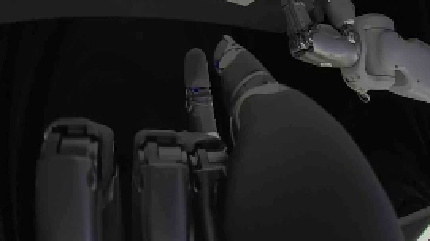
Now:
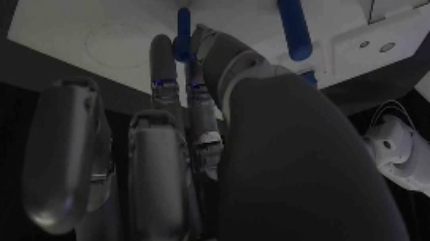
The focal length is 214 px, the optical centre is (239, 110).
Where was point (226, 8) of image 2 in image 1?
out of view
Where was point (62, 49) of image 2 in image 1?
out of view
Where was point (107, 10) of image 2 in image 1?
out of view
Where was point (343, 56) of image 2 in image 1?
out of view
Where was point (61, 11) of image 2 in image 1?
out of view
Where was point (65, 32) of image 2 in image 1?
out of view
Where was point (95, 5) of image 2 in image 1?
out of view
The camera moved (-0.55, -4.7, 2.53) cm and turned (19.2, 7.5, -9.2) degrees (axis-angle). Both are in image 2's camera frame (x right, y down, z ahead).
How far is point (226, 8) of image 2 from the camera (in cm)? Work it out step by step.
Same point in image 1: out of view, so can't triangulate
Depth by eye ≈ 13.8 cm
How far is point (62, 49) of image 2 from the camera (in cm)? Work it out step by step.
Same point in image 1: out of view, so can't triangulate
Depth by eye ≈ 14.6 cm
